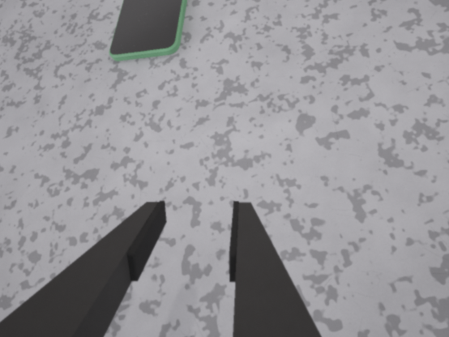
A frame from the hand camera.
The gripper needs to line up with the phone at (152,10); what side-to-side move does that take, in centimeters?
left: 7.4 centimeters
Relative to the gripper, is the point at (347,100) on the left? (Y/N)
N
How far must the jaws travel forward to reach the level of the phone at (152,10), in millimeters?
approx. 210 millimeters
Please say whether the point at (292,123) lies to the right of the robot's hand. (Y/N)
Y
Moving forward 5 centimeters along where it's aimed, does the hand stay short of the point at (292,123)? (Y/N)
Y
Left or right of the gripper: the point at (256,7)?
right
